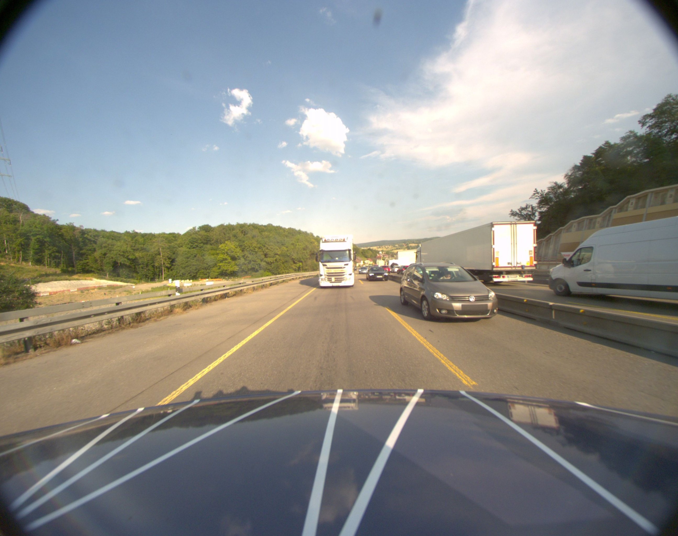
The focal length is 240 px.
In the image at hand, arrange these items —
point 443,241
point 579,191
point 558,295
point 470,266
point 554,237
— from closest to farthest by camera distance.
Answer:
point 558,295 → point 470,266 → point 443,241 → point 554,237 → point 579,191

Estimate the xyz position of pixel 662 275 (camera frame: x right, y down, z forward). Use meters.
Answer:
(9.25, 0.15, 6.83)

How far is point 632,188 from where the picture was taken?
65909 millimetres

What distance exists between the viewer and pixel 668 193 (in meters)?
37.7

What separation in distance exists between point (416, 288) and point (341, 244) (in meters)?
10.3

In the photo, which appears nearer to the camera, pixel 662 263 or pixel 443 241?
pixel 662 263

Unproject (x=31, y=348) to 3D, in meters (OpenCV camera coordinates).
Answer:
(-6.58, 1.66, 5.08)

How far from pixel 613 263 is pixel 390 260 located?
45331 millimetres

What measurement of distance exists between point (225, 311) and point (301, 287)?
9822mm

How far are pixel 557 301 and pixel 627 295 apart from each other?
6.30 feet

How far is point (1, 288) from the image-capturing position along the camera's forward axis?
34742 mm

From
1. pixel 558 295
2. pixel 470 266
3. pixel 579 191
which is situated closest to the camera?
pixel 558 295

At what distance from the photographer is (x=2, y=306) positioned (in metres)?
36.4

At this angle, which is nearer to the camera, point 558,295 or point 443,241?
point 558,295

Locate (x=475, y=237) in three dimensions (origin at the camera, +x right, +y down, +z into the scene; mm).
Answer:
(9182, -2220, 16110)

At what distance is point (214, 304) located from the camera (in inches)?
454

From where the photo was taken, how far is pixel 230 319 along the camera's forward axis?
26.4ft

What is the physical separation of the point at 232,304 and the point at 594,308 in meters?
14.0

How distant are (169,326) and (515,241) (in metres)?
17.5

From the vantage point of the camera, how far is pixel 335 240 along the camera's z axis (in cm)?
1661

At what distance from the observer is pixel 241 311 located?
31.1ft

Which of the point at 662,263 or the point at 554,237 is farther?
the point at 554,237

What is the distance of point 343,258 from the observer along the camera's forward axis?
18695mm
